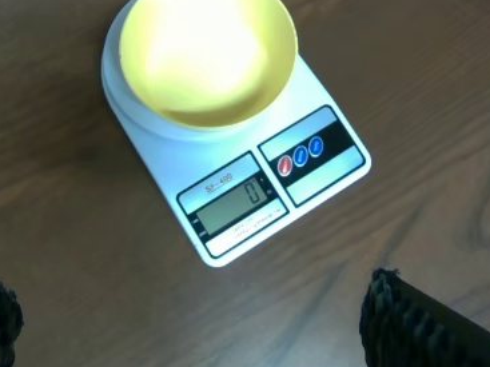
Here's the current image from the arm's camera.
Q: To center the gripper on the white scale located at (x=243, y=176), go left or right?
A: right
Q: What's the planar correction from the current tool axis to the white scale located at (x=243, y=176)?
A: right by 3.9 centimetres and down by 9.0 centimetres
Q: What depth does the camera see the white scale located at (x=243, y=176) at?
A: approximately 32.8 centimetres
